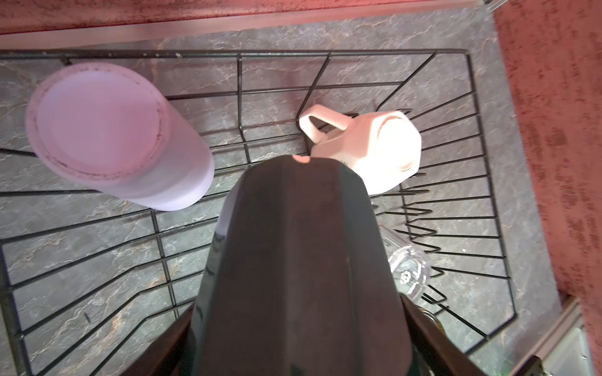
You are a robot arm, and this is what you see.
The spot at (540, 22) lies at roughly 0.459 m from the camera.
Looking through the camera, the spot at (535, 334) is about 0.480 m away.
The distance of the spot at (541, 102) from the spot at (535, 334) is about 0.501 m.
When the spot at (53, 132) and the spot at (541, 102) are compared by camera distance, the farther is the spot at (541, 102).
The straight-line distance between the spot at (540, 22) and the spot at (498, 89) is 0.153 m.
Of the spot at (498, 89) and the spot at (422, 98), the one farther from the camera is the spot at (498, 89).
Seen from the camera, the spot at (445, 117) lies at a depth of 0.412 m.
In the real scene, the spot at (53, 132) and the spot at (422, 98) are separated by 0.473 m, point to point.
